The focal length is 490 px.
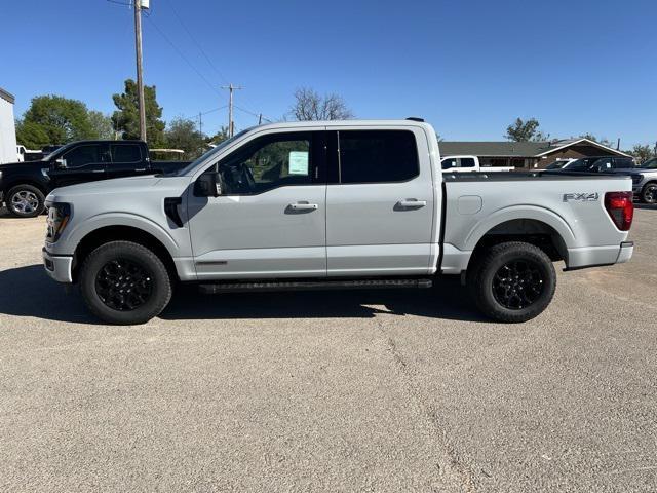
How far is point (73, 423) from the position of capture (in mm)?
3082

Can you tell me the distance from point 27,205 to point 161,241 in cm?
990

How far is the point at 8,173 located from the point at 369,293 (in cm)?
1061

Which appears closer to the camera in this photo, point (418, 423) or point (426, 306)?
point (418, 423)

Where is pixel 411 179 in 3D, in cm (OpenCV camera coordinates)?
(78, -64, 464)

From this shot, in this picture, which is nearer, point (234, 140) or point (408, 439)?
point (408, 439)

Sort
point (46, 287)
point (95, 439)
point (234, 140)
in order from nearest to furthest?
point (95, 439), point (234, 140), point (46, 287)

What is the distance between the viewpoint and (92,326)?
15.7 feet

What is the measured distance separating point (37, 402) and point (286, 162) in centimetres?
278

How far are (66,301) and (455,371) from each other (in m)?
4.36

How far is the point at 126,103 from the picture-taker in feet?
229

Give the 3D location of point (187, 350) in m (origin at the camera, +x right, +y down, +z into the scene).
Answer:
(-1.22, 0.90, 4.22)

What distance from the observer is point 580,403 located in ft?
11.0

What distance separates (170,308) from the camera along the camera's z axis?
536 centimetres

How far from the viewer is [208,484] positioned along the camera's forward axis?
253 centimetres

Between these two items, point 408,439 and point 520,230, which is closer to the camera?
point 408,439

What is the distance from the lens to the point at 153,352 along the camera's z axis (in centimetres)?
418

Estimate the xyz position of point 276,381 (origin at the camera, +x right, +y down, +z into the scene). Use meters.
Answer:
(-0.39, 1.01, 3.66)

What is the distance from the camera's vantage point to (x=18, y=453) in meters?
2.77

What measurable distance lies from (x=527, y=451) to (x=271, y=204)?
2872mm

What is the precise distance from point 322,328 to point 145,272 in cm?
179

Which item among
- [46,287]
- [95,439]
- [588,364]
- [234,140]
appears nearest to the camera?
[95,439]

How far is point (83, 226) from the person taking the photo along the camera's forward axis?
4.55 metres
